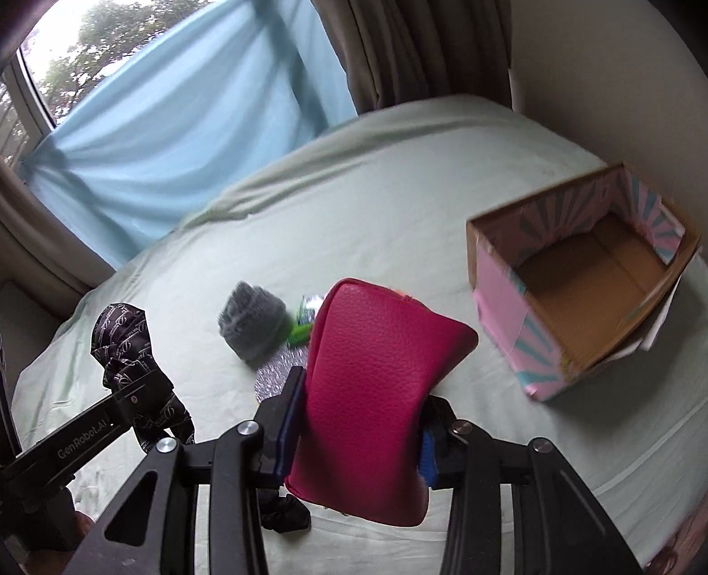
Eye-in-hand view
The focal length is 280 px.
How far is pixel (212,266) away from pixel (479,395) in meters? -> 0.504 meters
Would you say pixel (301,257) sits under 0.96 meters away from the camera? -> Yep
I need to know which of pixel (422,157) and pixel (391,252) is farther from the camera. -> Pixel (422,157)
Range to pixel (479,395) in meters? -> 0.240 meters
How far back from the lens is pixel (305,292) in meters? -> 0.384 meters
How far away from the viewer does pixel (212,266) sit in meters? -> 0.502 meters
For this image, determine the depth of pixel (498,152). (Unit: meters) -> 0.448 meters
